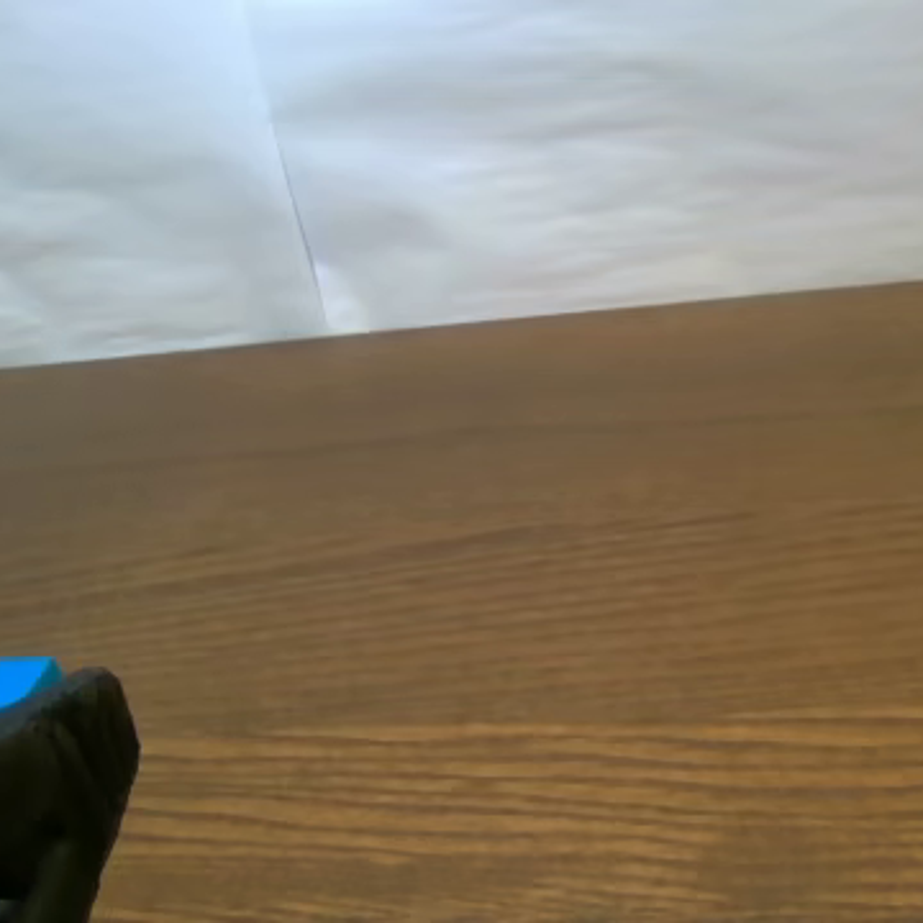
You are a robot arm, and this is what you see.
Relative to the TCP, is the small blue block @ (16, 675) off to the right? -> No.
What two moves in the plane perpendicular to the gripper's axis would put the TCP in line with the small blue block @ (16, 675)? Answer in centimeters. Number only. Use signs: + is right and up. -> [-21.2, -16.0]
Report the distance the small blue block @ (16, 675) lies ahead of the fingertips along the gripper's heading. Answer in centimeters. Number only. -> 18.2
